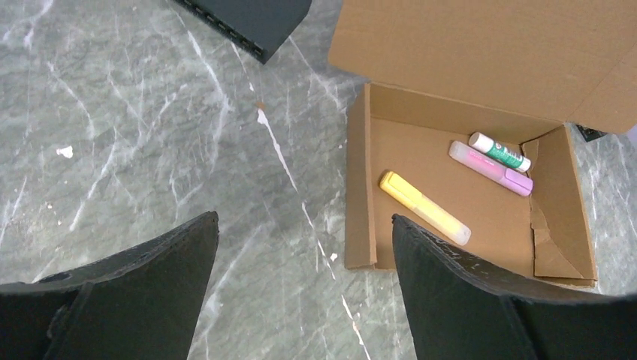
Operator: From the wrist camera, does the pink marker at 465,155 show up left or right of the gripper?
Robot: Right, judging by the image.
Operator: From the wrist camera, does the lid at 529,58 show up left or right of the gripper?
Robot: Right, judging by the image.
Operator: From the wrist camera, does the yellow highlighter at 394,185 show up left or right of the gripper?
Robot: Right, judging by the image.
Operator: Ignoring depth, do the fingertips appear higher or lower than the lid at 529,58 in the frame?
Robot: The fingertips are lower in the frame.
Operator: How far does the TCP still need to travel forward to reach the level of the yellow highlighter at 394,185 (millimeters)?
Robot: 138 millimeters ahead.
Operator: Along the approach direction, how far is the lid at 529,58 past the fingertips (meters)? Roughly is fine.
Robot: 0.22 meters.
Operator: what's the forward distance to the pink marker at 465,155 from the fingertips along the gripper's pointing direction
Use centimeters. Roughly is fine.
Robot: About 19 centimeters.
